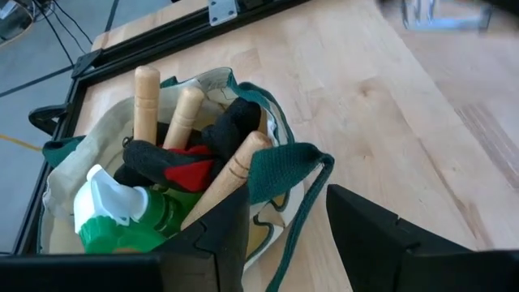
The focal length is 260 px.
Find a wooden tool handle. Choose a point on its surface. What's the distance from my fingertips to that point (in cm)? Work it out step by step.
Where the fingertips would meet: pixel (286, 194), depth ≈ 11.0 cm
Wooden tool handle: pixel (191, 94), depth ≈ 17.3 cm
Forward = object depth - fingertip depth = 17.3 - 11.0 = 6.3 cm
Right of the fingertips ≈ -5.6 cm
Down from the fingertips ≈ -5.5 cm
Straight-line distance = √(forward² + right² + down²) = √(6.3² + (-5.6)² + (-5.5)²) = 10.1 cm
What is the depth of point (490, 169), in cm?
23.3
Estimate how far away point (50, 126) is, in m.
0.465
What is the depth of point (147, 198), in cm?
16.5
